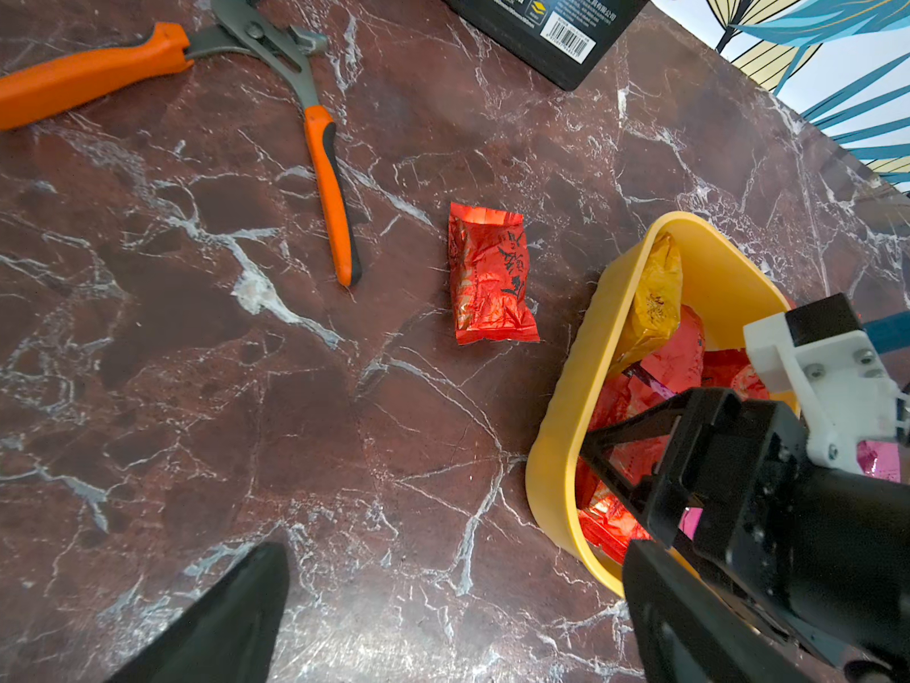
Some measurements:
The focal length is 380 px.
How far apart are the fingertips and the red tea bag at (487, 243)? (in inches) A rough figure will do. It measures 8 inches.
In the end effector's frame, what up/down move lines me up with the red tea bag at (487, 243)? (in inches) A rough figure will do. It's 1 inch up in the gripper's frame.
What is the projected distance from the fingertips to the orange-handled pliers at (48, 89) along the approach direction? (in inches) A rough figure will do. I'd say 6 inches.
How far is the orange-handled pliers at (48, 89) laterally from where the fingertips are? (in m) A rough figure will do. 0.20 metres to the left, approximately.
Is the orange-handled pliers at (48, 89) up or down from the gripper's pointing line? Go up.
